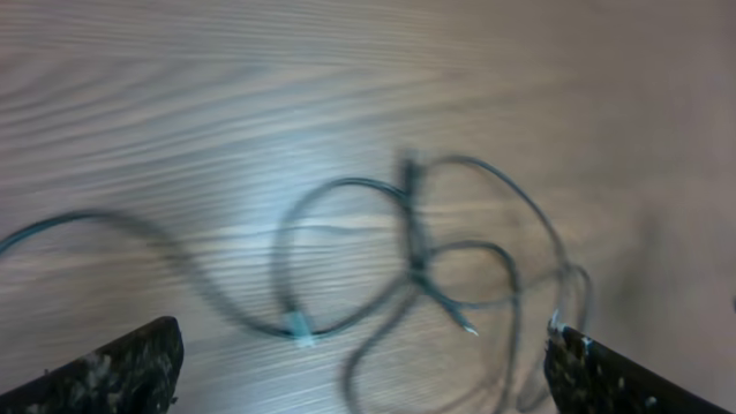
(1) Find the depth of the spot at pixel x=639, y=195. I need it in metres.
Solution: 0.428
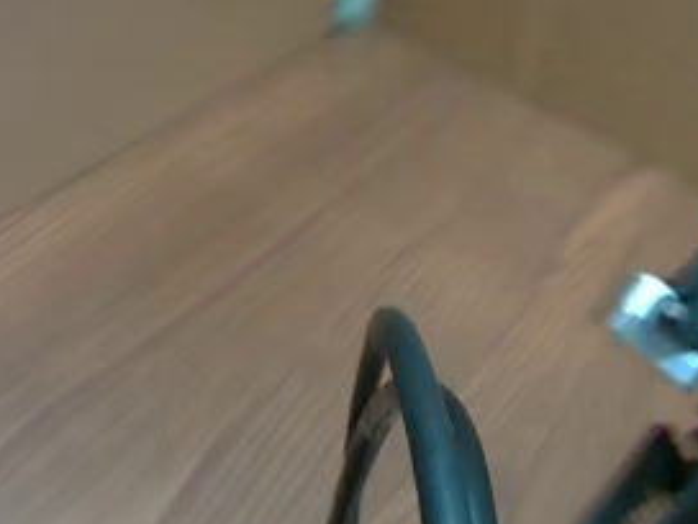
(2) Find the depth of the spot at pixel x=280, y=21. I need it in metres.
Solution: 0.930
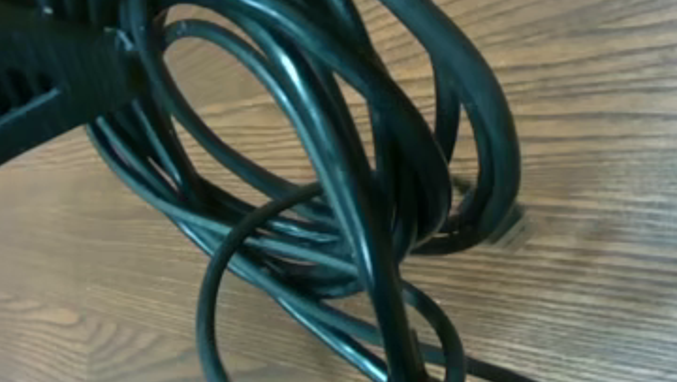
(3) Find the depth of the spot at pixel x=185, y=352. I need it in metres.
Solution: 0.408
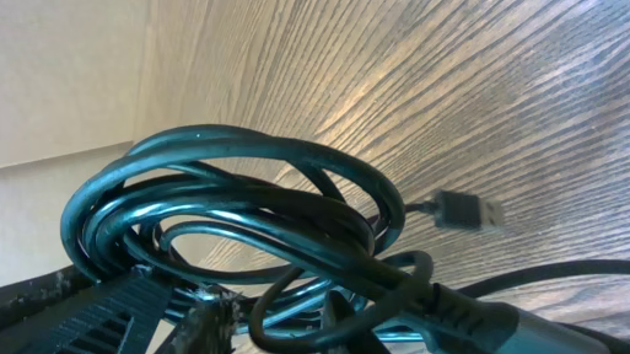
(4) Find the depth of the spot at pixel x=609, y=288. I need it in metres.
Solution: 0.196
